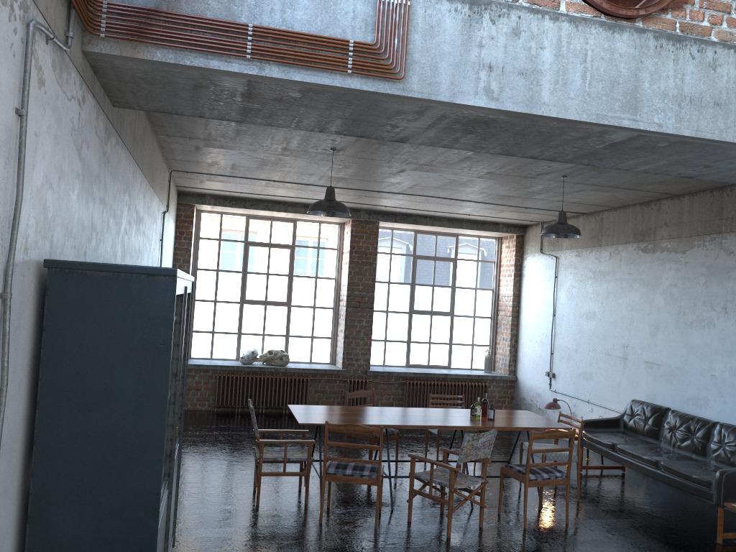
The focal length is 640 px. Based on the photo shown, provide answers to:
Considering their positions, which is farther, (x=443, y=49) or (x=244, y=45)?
(x=443, y=49)

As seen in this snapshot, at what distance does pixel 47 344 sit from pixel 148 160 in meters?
4.23

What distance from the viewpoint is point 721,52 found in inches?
169

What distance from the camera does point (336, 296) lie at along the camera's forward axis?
12861 mm

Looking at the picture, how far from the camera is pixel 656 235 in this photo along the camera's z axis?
9.07m

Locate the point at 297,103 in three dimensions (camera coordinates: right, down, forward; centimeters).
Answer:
(-45, -110, 406)

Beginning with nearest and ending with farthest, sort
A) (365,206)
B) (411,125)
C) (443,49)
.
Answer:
(443,49) → (411,125) → (365,206)

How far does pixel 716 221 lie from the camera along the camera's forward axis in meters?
8.00

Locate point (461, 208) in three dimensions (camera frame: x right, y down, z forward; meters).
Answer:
(1.63, -1.19, 11.19)

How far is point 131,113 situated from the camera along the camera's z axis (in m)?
5.30

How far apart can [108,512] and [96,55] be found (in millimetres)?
2341

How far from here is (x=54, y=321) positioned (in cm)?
282

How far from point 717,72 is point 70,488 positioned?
4.58 meters

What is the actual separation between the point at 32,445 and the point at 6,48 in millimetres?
1777

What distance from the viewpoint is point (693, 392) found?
26.8ft

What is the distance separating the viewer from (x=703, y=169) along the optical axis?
5162 millimetres

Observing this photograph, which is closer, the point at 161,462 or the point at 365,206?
the point at 161,462

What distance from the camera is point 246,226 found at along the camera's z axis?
41.0 feet

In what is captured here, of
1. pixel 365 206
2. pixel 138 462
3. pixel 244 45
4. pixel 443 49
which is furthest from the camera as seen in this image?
pixel 365 206

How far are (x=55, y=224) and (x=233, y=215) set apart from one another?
9490 mm

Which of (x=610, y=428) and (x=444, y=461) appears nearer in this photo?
(x=444, y=461)

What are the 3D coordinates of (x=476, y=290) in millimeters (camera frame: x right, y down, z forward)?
(2309, 299, 13607)

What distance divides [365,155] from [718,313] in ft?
15.6
